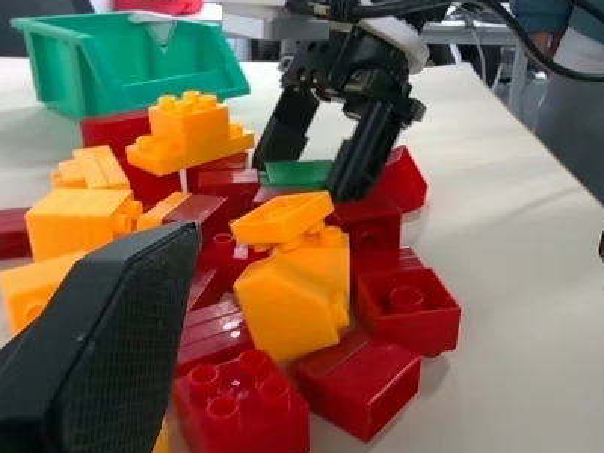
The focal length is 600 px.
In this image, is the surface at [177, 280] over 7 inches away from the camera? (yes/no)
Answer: No
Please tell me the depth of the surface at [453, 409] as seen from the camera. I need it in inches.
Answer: Approximately 8.7 inches
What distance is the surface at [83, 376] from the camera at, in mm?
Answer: Approximately 65 millimetres
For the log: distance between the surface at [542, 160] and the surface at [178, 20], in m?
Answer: Approximately 0.408 metres
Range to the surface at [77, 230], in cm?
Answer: Approximately 26.3 centimetres
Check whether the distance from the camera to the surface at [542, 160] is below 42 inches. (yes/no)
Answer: Yes
